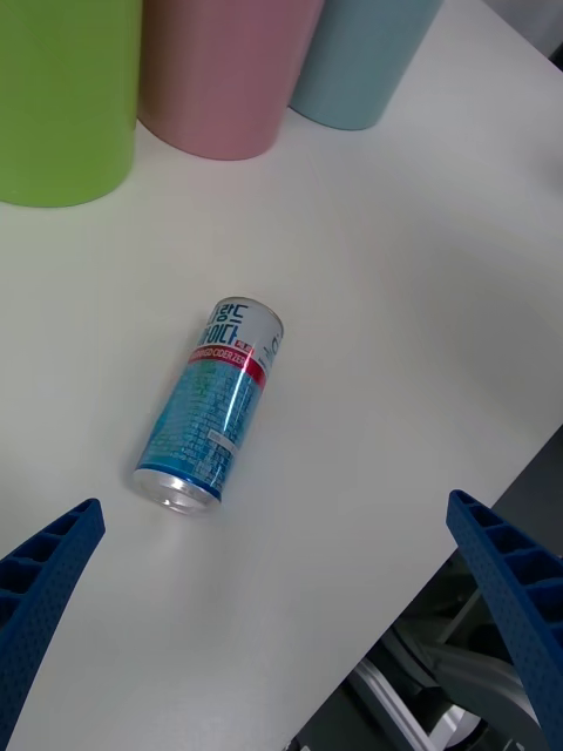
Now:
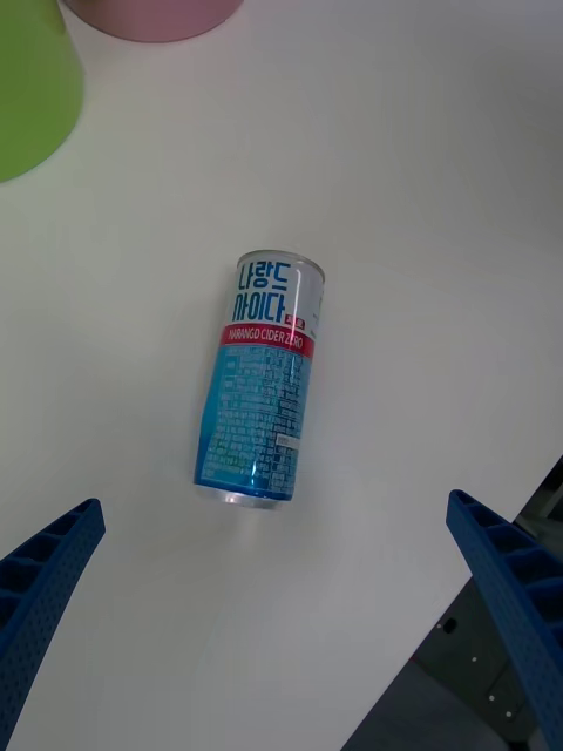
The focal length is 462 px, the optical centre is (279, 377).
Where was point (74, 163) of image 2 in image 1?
[109, 213]
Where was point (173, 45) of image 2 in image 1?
[208, 161]
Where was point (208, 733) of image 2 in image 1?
out of view
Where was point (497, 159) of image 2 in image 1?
[434, 300]
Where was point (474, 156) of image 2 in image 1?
[418, 294]
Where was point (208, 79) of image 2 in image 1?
[230, 190]
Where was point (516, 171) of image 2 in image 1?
[447, 311]
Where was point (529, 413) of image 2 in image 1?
[446, 490]
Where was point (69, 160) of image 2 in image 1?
[105, 210]
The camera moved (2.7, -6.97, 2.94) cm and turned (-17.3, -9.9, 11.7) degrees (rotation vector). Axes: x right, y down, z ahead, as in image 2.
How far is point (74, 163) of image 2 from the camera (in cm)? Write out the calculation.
Same point in image 1: (109, 213)
Lens distortion: small
Corrected for the turn = (109, 213) rotated by (17.3, 9.9, -11.7) degrees = (129, 85)
Shift in y = 85 - 163 = -78 px
Pixels from centre = 85 - 377 = -292 px
Depth = (focal length * move down - pixels from centre * move ahead) / shift = (462 * (-6.97) - (-292) * 2.94) / (-78) = (-3220.14 - (-858.48)) / (-78) = -2361.66 / (-78) = 30.3 cm
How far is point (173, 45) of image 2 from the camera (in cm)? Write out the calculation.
Same point in image 1: (208, 161)
Lens distortion: small
Corrected for the turn = (208, 161) rotated by (17.3, 9.9, -11.7) degrees = (216, -19)
Shift in y = -19 - 45 = -64 px
Pixels from centre = -19 - 377 = -396 px
Depth = (focal length * move down - pixels from centre * move ahead) / shift = (462 * (-6.97) - (-396) * 2.94) / (-64) = (-3220.14 - (-1164.24)) / (-64) = -2055.9 / (-64) = 32.1 cm
